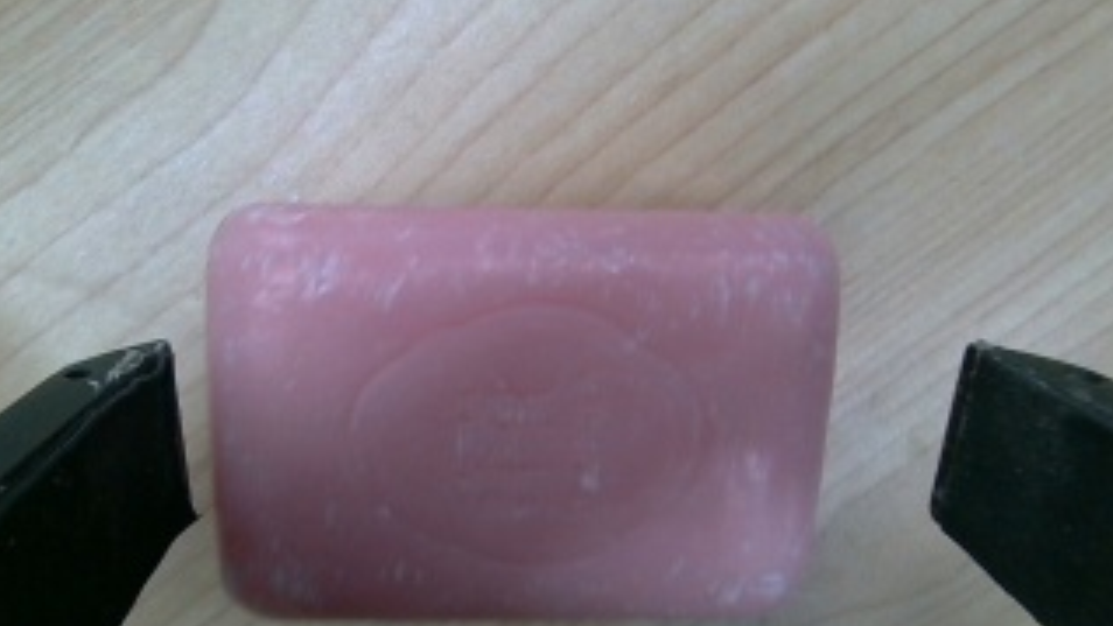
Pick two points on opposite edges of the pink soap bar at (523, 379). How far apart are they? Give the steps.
Physical size ≈ 5.0 cm
Endpoints: (523, 211), (523, 617)
Apparent size = 617 - 211 = 406 px
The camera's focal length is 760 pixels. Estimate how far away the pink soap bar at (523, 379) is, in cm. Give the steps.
Distance from the camera = focal length × physical size / apparent size = 760 × 5.0 / 406 = 9.4 cm
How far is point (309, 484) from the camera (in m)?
0.089
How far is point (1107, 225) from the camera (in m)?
0.117
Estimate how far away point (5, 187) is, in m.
0.112
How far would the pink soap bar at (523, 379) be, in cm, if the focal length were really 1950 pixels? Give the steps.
Distance from the camera = focal length × physical size / apparent size = 1950 × 5.0 / 406 = 24.0 cm
